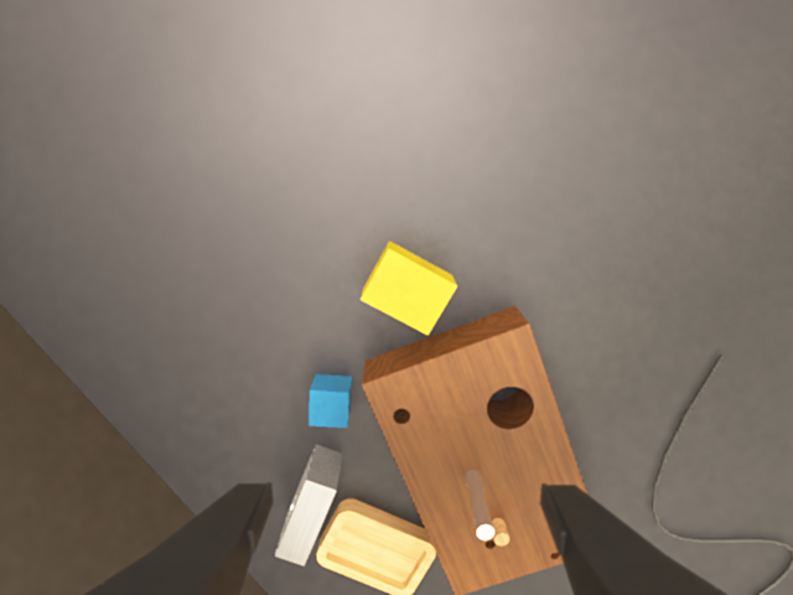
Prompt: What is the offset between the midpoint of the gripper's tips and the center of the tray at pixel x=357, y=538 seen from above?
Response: about 21 centimetres

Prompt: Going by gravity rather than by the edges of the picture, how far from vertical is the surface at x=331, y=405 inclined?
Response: about 90 deg

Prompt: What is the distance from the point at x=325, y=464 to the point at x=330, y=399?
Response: about 5 centimetres

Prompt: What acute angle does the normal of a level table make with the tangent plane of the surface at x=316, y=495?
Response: about 90 deg

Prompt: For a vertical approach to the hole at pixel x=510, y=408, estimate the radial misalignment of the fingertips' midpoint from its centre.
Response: about 10 centimetres

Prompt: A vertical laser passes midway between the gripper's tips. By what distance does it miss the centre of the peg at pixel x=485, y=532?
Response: about 13 centimetres

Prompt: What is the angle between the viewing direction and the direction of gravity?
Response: about 15 deg

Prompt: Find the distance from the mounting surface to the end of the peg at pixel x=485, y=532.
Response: about 5 centimetres

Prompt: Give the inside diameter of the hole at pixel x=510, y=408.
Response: about 3 centimetres

